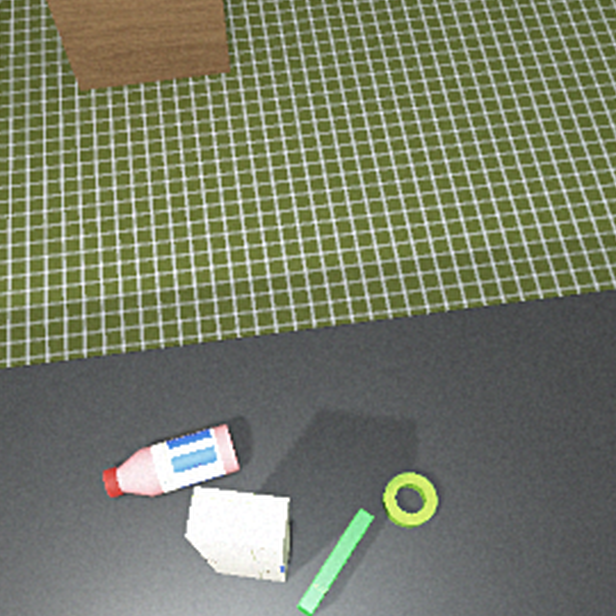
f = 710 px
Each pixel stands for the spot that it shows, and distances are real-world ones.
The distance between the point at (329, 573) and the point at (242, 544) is 187 millimeters.
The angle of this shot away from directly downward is 27 degrees.
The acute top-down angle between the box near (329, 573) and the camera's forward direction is 31 degrees.
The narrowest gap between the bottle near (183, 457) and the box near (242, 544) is 58 millimeters.
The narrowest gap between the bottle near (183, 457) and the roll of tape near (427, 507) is 154 millimeters.
